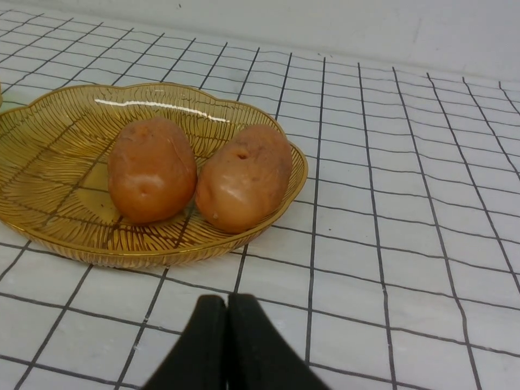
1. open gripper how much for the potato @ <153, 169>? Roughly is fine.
Something like 6 centimeters.
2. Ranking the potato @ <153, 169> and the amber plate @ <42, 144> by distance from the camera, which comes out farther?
The amber plate sits farther back.
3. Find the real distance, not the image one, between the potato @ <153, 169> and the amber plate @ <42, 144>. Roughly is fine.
Approximately 15 centimeters.
